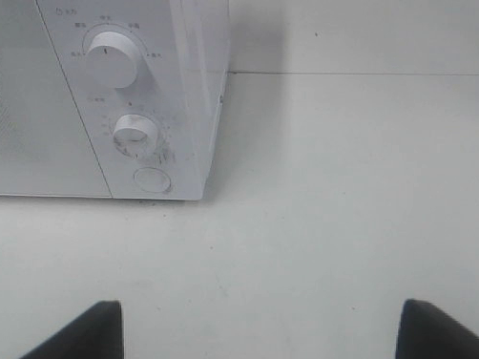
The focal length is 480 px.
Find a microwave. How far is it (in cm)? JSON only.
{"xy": [88, 97], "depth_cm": 38.7}
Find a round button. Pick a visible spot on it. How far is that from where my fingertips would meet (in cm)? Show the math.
Where the fingertips would meet: at (262, 334), depth ≈ 12.0 cm
Round button: at (114, 59), depth ≈ 34.0 cm
Forward = object depth − fingertip depth = 34.0 − 12.0 = 22.0 cm
Right of the fingertips ≈ -10.5 cm
Down from the fingertips ≈ -13.8 cm
Distance = √(forward² + right² + down²) = √(22.0² + (-10.5)² + (-13.8)²) = 28.0 cm
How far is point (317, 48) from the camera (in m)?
0.680
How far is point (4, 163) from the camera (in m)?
0.455
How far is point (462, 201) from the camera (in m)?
0.498
